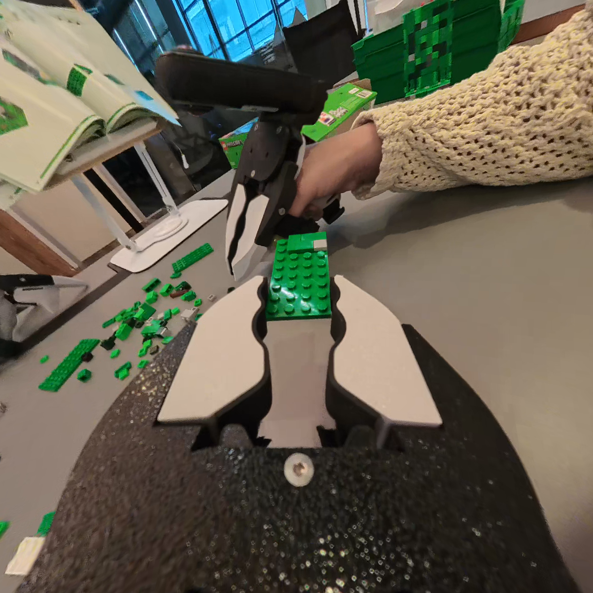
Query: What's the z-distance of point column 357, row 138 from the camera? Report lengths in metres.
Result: 0.222 m, roughly.
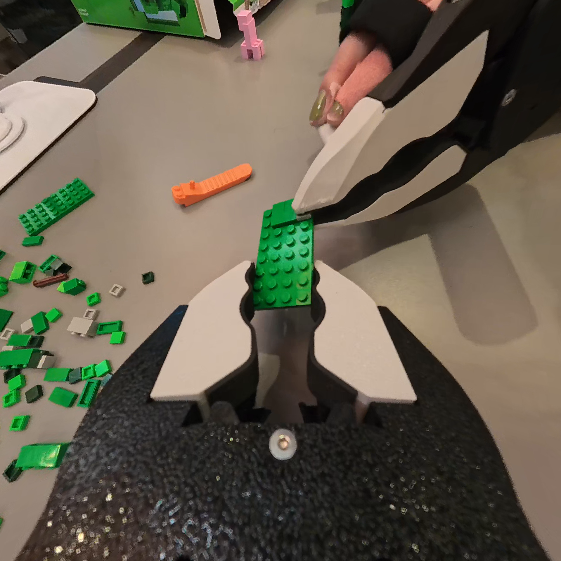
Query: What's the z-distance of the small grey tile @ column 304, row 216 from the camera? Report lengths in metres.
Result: 0.128 m, roughly.
